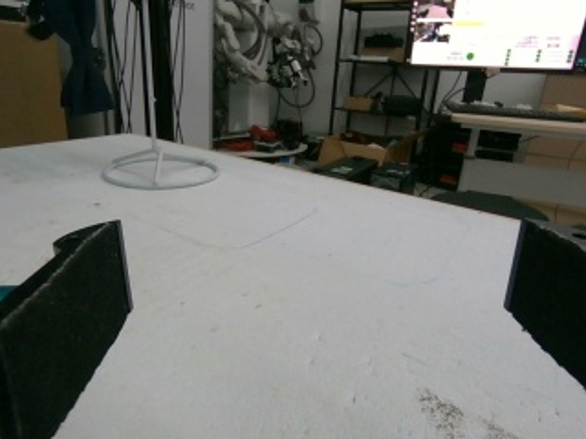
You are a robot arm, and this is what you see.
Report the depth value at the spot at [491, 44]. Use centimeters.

Approximately 152.3 cm.

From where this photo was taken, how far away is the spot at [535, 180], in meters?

Approximately 1.675 m.

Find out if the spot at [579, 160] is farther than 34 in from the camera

Yes.

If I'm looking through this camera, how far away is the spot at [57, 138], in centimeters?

Approximately 183.0 cm.

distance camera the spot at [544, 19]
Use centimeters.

Approximately 144.4 cm.

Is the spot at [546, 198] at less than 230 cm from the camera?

Yes.

